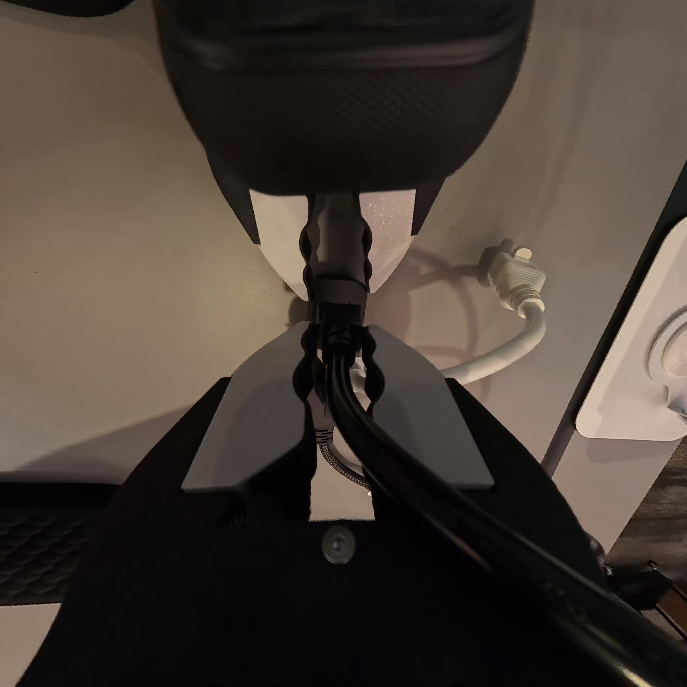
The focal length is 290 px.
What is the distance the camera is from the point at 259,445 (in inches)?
2.86

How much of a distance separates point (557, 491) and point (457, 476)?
2.1 centimetres

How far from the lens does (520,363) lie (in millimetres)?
270

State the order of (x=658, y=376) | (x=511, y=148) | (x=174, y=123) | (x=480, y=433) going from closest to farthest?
(x=480, y=433)
(x=174, y=123)
(x=511, y=148)
(x=658, y=376)

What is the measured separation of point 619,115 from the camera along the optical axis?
0.206 metres

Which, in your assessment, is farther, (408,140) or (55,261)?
(55,261)

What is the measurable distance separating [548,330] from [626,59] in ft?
0.630

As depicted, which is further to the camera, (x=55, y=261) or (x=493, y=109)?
(x=55, y=261)

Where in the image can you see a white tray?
(632, 334)

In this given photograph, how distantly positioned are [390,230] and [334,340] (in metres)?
0.069

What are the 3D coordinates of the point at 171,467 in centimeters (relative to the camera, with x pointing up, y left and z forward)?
(-2.9, 4.0, 6.7)

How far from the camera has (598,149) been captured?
212 millimetres

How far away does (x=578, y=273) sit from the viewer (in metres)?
0.245

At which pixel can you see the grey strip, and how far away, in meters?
(336, 245), 0.210 meters

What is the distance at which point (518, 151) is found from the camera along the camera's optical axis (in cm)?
20.5

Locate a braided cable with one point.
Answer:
[334, 457]

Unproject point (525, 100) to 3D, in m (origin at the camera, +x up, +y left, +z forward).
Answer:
(0.164, -0.123, 0.195)

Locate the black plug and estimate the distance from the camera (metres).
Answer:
[336,316], 0.145 metres

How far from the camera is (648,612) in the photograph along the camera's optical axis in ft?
6.226

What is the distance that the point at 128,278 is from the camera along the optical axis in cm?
19.8

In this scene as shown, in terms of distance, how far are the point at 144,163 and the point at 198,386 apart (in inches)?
6.12
